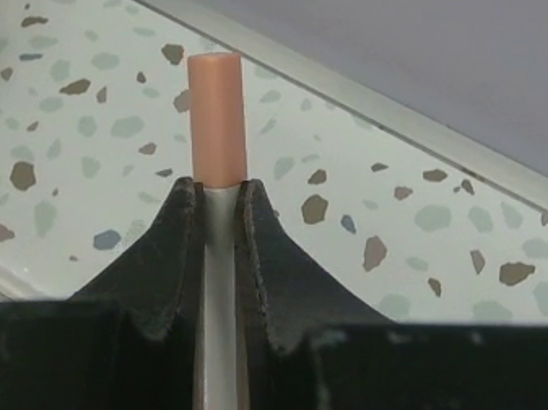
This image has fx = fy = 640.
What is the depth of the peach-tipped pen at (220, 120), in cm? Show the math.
True span ≈ 1.2 cm
Edge pixels: (190, 122), (242, 119)
Apparent span = √((242 − 190)² + (122 − 119)²) = 52 px
Distance = focal length × true span ÷ apparent span = 640 × 1.2 ÷ 52 = 14.8 cm
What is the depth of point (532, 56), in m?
0.340
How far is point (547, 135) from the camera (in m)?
0.374
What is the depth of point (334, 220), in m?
0.363
